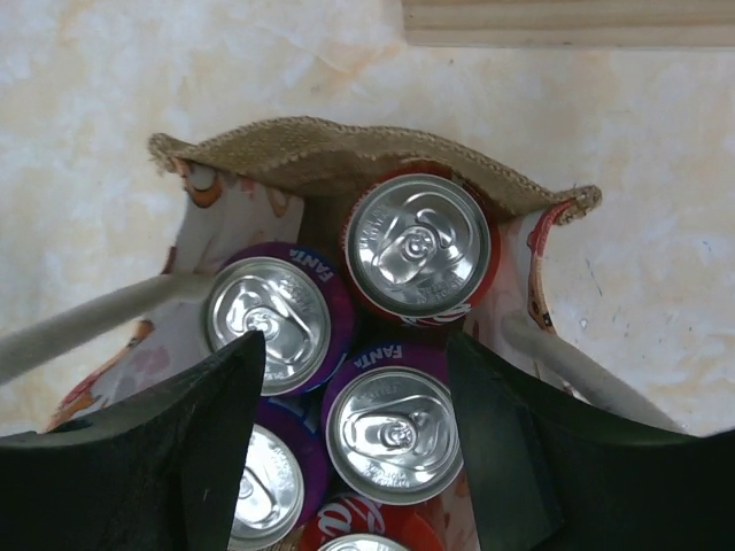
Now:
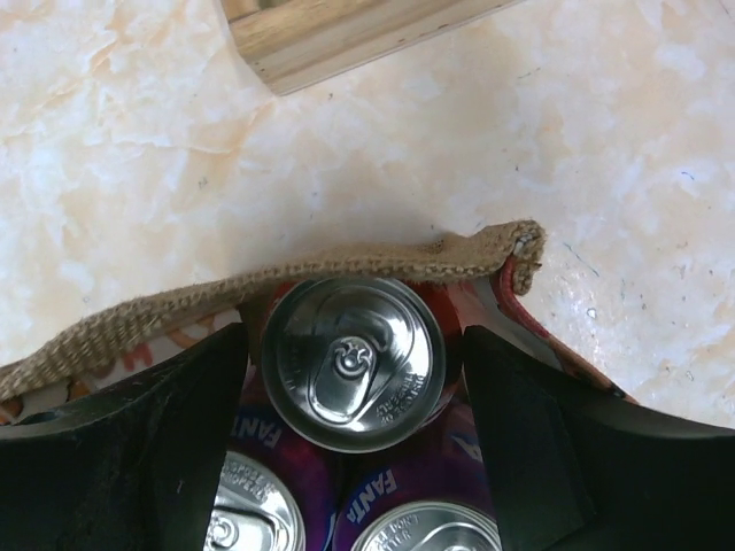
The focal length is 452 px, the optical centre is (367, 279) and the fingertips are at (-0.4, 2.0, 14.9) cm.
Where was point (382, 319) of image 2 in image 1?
[452, 226]
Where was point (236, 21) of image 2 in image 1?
out of view
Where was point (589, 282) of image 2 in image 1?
[592, 298]
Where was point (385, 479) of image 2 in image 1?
[394, 349]
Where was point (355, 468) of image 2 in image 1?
[373, 335]
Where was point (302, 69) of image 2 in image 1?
[441, 29]
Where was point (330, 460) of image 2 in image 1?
[358, 319]
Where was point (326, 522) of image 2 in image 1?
[339, 355]
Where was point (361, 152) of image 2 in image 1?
[455, 117]
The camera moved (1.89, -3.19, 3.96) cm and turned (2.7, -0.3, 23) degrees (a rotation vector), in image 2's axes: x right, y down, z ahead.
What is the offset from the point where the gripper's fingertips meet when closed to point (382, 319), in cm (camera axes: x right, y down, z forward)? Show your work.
Match in image 1: (452, 226)
Lens distortion: small
Without the rotation = (452, 226) rotated by (-2.7, 0.3, -23) degrees = (431, 218)
Disparity in y = 218 - 319 = -101 px
Pixels from centre = 218 - 279 = -61 px
Depth = (focal length · move down - pixels from centre · move ahead) / disparity = (452 · (-3.19) - (-61) · 3.96) / (-101) = (-1441.88 - (-241.56)) / (-101) = -1200.32 / (-101) = 11.9 cm
Right of the camera = (x - centre x) · depth / focal length = (382 - 367) · 11.9 / 452 = 0.4 cm
Down from the camera = (y - centre y) · depth / focal length = (319 - 279) · 11.9 / 452 = 1.1 cm
From the fingertips = (right, down, depth) - fingertips = (0.4, 1.1, 11.9) - (-0.4, 2.0, 14.9) = (0.8, -0.9, -3.0) cm
Between the fingers? no
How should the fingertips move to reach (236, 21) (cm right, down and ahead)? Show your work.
Match in image 1: out of view, so can't triangulate
Estimated depth ≈ 19.6 cm
Right of the camera ≈ -5.8 cm
Down from the camera ≈ -11.4 cm
From the fingertips = (right, down, depth) - fingertips = (-5.8, -11.4, 19.6) - (-0.4, 2.0, 14.9) = (-5.4, -13.4, 4.7) cm
Between the fingers? no
